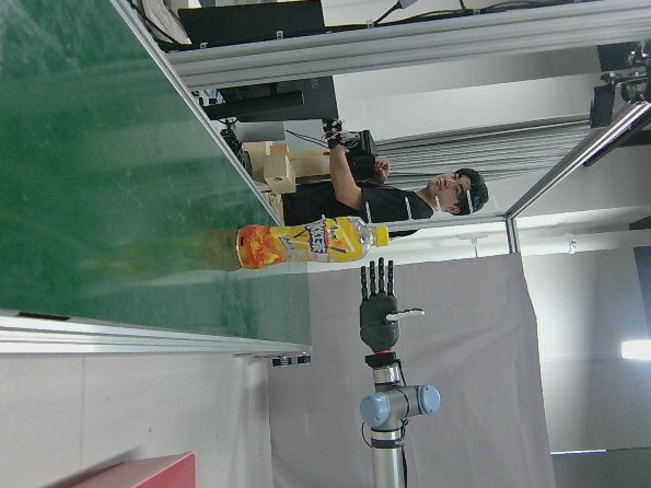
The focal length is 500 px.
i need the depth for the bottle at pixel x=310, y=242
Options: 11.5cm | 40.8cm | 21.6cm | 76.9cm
76.9cm
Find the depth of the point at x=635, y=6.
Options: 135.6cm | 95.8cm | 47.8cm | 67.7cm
67.7cm
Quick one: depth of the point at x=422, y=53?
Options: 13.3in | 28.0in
28.0in
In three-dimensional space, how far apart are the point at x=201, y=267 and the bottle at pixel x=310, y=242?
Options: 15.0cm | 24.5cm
24.5cm
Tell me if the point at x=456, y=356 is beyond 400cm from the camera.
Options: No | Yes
No
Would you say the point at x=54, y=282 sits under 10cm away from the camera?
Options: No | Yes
No
